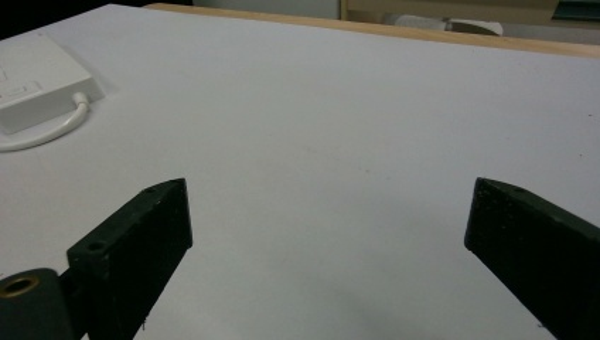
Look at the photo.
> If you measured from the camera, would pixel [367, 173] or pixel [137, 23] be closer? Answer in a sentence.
The nearer to the camera, of pixel [367, 173] and pixel [137, 23], is pixel [367, 173].
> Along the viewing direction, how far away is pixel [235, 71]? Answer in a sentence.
Looking through the camera, pixel [235, 71] is about 334 millimeters away.
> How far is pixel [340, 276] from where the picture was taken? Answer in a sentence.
The range from the camera to pixel [340, 276] is 152 millimeters.
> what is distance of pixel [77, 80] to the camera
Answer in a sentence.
Looking through the camera, pixel [77, 80] is about 293 millimeters away.
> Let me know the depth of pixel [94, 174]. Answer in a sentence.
The distance from the camera to pixel [94, 174] is 226 millimeters.
